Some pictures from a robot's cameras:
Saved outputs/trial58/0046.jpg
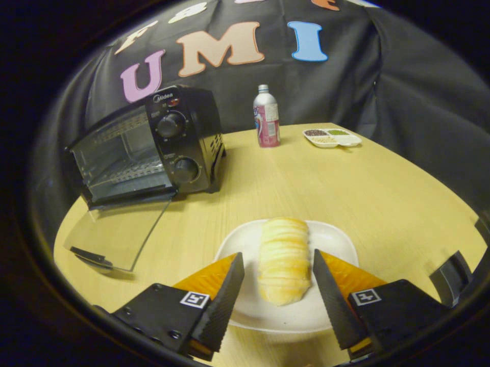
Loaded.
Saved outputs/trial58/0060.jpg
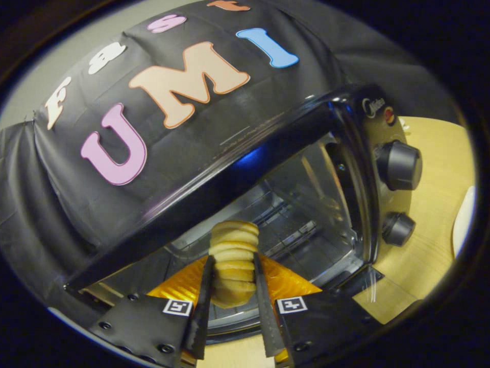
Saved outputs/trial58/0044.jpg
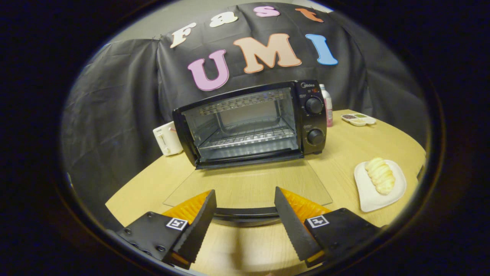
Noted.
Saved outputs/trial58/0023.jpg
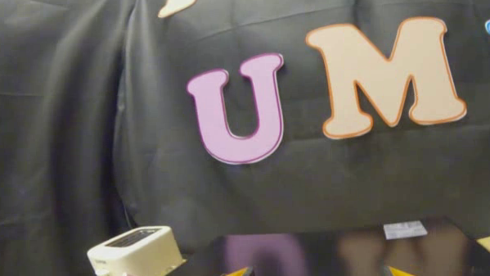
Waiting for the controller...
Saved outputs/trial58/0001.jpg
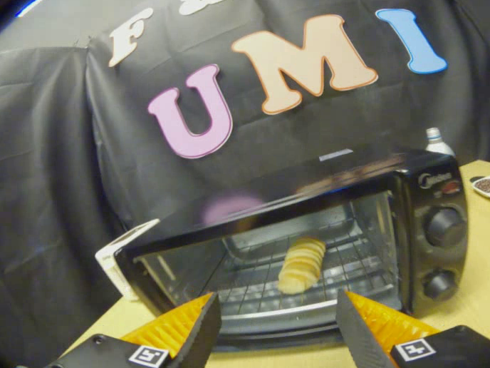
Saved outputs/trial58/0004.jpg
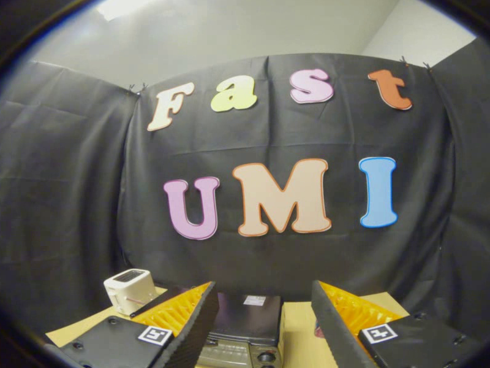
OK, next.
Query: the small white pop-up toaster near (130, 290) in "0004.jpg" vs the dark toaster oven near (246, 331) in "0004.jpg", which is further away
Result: The small white pop-up toaster.
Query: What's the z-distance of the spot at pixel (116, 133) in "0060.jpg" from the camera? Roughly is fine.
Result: ~18 inches.
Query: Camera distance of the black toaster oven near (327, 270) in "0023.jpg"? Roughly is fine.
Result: ~8 inches.
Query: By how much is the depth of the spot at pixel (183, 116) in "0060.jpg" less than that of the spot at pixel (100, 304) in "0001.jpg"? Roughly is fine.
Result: 6 inches.
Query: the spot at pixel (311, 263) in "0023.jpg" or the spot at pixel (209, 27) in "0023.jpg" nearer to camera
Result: The spot at pixel (311, 263) in "0023.jpg".
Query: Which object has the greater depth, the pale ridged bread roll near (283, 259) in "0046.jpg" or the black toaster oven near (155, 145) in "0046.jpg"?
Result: The black toaster oven.
